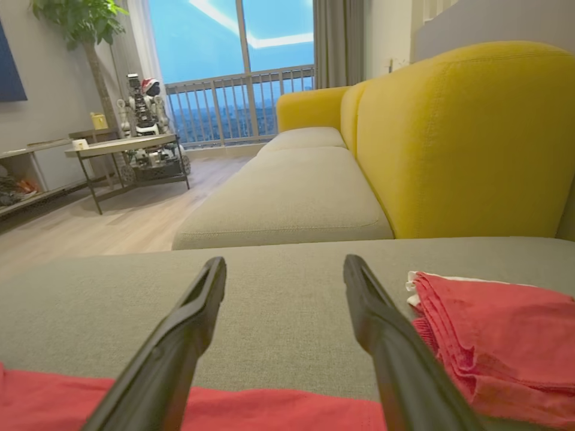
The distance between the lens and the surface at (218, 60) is 3.97 m.
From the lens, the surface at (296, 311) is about 0.33 m away.
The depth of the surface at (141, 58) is 3.83 m.
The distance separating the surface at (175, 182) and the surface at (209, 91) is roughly 1.81 m.
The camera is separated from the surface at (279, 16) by 3.73 m.
